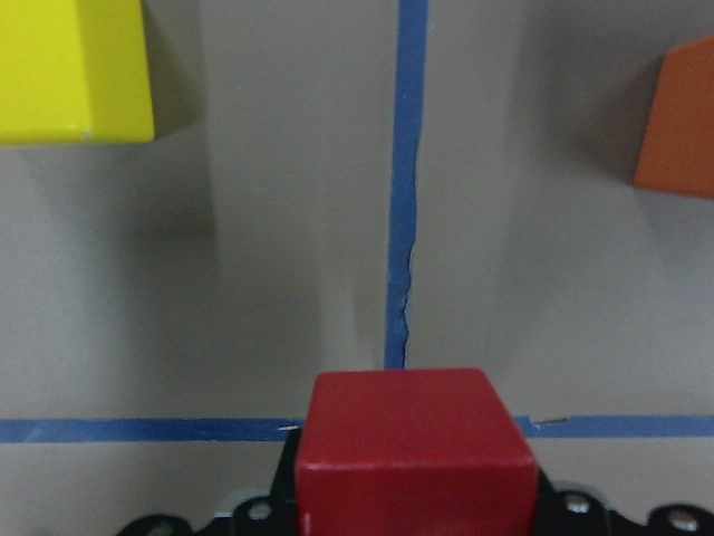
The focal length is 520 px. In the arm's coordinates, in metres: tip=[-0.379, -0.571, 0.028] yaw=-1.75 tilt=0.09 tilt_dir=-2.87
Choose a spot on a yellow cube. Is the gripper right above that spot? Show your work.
Yellow cube: at (73, 55)
Going straight down, the gripper lands at: (388, 397)
Error right in the picture ~ -0.080 m
Error up in the picture ~ 0.116 m
Picture right, in the arm's axes = (cos(yaw), sin(yaw)) = (cos(-1.75), sin(-1.75)) = (-0.178, -0.984)
Picture up, in the arm's axes = (-sin(yaw), cos(yaw)) = (0.984, -0.178)
Move = error right * picture right + error up * picture up = -0.080 * (-0.178, -0.984) + 0.116 * (0.984, -0.178) = (0.128, 0.058) m
New position = tip + move = (-0.379, -0.571) + (0.128, 0.058) = (-0.251, -0.513) m
Length of the move = sqrt(0.128**2 + 0.058**2) = 0.141 m
Lined up (within 0.02 m)? 0.141 >= 0.02, so no
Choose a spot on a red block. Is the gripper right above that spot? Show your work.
Red block: at (409, 452)
Going straight down, the gripper lands at: (388, 397)
Error right in the picture ~ -0.002 m
Error up in the picture ~ 0.028 m (measured in the arm's xy plane; from this camera angle, the point appears below the landing spot)
Picture right, in the arm's axes = (cos(yaw), sin(yaw)) = (cos(-1.75), sin(-1.75)) = (-0.178, -0.984)
Picture up, in the arm's axes = (-sin(yaw), cos(yaw)) = (0.984, -0.178)
Move = error right * picture right + error up * picture up = -0.002 * (-0.178, -0.984) + 0.028 * (0.984, -0.178) = (0.028, -0.003) m
New position = tip + move = (-0.379, -0.571) + (0.028, -0.003) = (-0.351, -0.574) m
Length of the move = sqrt(0.028**2 + (-0.003)**2) = 0.028 m
Lined up (within 0.02 m)? 0.028 >= 0.02, so no
